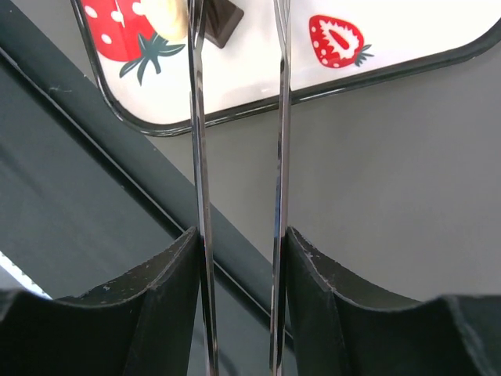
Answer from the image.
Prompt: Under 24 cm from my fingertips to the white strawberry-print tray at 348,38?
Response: Yes.

